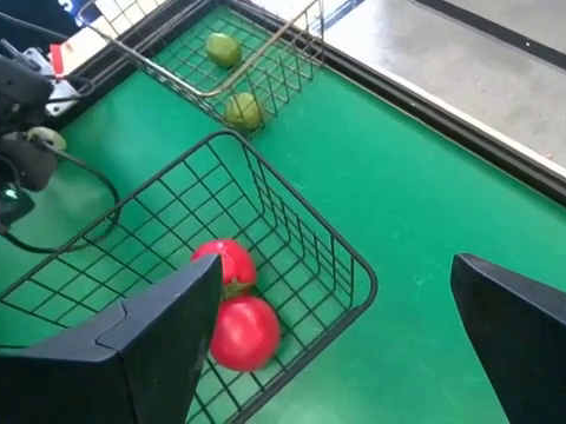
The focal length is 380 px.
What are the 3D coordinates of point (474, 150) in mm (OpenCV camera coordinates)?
(227, -73, 435)

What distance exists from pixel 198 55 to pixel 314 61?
0.200 metres

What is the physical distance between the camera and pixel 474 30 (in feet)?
5.217

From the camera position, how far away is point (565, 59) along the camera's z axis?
1.416m

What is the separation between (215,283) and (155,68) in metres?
0.450

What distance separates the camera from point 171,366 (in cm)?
7.4

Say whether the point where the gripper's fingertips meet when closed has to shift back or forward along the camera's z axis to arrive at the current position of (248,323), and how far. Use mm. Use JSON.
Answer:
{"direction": "forward", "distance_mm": 248}

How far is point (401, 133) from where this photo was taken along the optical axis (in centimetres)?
47.2

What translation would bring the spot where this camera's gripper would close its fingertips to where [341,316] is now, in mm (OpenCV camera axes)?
(41, 89, 283)

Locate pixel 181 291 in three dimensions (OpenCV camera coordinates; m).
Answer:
(-0.020, 0.016, 0.079)

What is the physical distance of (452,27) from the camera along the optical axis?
1624mm

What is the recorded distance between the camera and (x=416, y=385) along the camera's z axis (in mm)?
347

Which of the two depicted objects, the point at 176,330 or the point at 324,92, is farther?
the point at 324,92

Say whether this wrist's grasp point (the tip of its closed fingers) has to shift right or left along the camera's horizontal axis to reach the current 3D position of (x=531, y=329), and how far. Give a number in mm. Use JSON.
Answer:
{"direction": "right", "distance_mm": 31}

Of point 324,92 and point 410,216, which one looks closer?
point 410,216

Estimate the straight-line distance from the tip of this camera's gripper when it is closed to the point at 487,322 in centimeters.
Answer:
3.7

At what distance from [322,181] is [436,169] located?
137 mm

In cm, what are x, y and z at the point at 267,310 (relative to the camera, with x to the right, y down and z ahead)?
(-1.5, 9.5, 37.2)

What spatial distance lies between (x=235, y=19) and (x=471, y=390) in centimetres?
63.6

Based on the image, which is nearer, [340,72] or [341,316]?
[341,316]

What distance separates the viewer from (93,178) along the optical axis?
56.7 cm

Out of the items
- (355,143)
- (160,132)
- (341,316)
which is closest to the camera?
(341,316)

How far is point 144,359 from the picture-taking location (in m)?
0.063

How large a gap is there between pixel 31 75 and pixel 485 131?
0.518 meters

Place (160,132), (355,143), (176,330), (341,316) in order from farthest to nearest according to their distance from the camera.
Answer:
(160,132)
(355,143)
(341,316)
(176,330)

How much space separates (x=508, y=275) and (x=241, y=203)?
0.410 m

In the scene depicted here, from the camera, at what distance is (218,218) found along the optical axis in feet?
1.578
